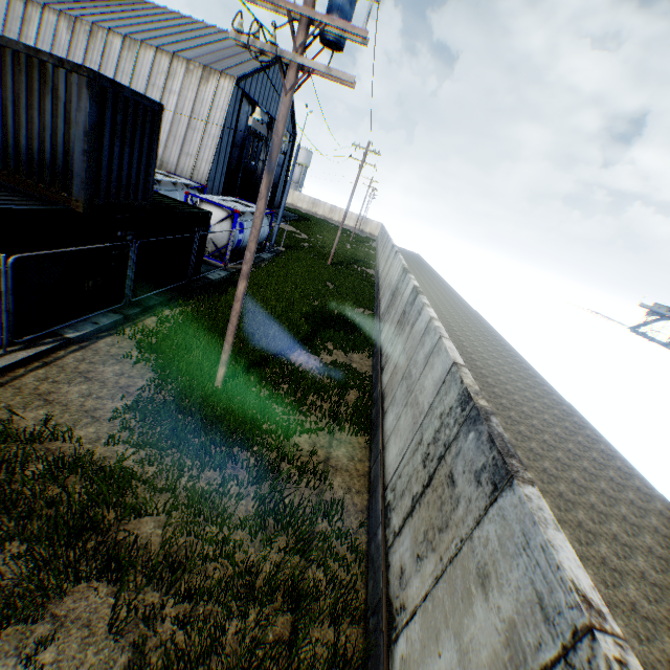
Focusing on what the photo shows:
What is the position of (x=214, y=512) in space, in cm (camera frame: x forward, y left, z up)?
(584, 211, -309)

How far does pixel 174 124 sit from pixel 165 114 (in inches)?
41.0

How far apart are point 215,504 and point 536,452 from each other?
1086 cm

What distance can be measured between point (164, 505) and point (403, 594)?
3.74 m

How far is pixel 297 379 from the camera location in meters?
10.4

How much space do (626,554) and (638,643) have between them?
2729 millimetres

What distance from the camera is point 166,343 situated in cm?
925

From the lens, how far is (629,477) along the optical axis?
12.3 m

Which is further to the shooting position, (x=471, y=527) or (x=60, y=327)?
(x=60, y=327)

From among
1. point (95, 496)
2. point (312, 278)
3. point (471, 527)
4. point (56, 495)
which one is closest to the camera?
point (471, 527)

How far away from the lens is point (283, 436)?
769 cm

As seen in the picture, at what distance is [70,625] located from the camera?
4.00 meters

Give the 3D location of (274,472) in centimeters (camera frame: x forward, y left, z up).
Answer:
(706, 127, -290)

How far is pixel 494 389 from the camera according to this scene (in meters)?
15.8

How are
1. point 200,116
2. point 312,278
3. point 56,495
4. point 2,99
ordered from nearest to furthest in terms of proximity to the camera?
point 56,495, point 2,99, point 312,278, point 200,116

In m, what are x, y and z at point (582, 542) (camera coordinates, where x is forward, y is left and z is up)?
(8.31, -6.14, -5.16)

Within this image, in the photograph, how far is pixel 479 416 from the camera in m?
3.99

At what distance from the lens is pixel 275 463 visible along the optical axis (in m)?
6.93

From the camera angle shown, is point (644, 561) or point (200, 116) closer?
point (644, 561)

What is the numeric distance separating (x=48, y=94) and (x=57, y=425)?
23.6ft

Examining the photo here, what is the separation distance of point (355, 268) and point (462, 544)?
29.6 m

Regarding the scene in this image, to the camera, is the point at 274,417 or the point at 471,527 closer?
the point at 471,527

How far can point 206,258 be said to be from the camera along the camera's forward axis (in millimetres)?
18594
